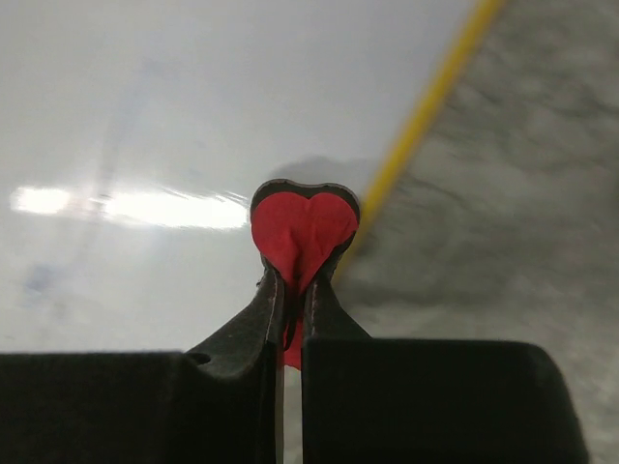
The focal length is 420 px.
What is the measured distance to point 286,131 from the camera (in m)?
0.148

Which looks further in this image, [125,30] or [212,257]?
[212,257]

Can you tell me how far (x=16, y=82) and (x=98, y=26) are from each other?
35 millimetres

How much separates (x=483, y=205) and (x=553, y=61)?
5.4 cm

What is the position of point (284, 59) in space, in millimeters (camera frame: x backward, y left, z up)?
(-140, 8, 58)

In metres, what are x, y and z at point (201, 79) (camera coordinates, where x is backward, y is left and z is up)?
(-0.142, 0.036, 0.051)

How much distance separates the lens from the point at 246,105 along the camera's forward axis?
0.476ft

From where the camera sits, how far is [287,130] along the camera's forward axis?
148 mm

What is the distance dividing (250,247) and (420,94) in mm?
84

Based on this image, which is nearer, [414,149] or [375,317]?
[414,149]

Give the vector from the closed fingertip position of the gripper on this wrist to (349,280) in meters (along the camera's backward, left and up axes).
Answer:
(-0.022, -0.018, -0.002)

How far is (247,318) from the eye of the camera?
3.91 inches

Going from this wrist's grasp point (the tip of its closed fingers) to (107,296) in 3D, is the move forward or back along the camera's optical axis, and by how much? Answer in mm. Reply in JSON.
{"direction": "forward", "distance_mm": 22}

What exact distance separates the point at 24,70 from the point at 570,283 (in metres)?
0.219

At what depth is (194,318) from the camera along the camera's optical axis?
0.175 meters

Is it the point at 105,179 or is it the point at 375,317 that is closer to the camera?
the point at 105,179

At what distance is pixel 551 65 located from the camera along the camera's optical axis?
140 millimetres

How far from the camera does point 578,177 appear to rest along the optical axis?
154 mm

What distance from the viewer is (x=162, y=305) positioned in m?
0.173

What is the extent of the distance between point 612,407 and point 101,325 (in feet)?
0.771

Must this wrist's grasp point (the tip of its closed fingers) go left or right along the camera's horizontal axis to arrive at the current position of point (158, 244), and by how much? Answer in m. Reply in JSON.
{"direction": "left", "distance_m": 0.057}

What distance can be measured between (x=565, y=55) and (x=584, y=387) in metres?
0.146

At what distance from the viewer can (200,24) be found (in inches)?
5.36

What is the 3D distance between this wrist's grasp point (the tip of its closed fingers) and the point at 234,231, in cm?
3.5

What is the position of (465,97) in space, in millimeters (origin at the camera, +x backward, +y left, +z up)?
(-145, -55, 47)
